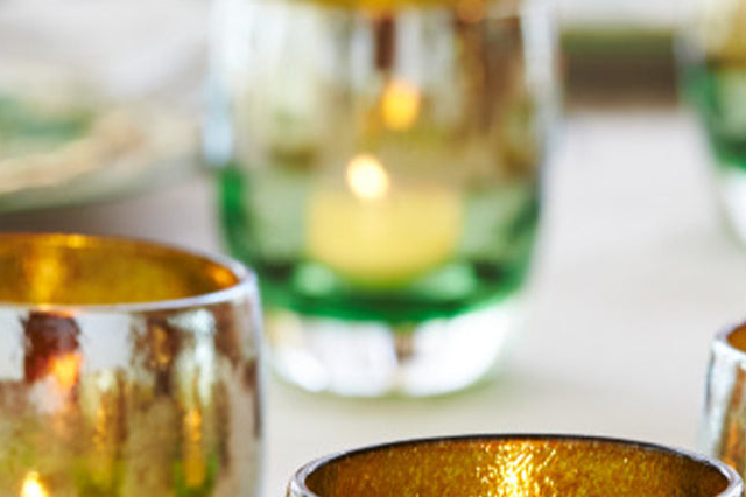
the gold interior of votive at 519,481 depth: 68.0 cm
